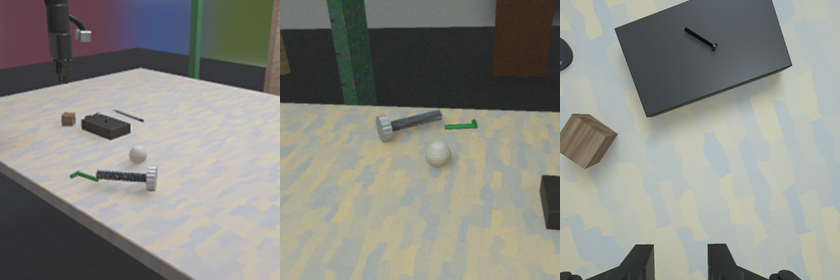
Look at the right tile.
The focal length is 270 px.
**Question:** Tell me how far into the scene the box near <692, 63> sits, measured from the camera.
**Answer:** About 20.5 centimetres

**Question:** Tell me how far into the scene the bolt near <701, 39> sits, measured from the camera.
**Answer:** About 20.0 centimetres

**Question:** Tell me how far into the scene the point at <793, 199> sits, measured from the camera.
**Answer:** About 24.3 centimetres

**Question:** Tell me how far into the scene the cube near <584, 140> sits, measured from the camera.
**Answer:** About 20.9 centimetres

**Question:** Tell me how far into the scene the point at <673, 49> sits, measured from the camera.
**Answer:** About 20.4 centimetres

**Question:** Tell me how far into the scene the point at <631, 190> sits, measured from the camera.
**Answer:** About 24.4 centimetres

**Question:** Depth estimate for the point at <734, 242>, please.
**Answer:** About 24.7 centimetres

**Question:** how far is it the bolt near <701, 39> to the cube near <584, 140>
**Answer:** About 11.7 centimetres

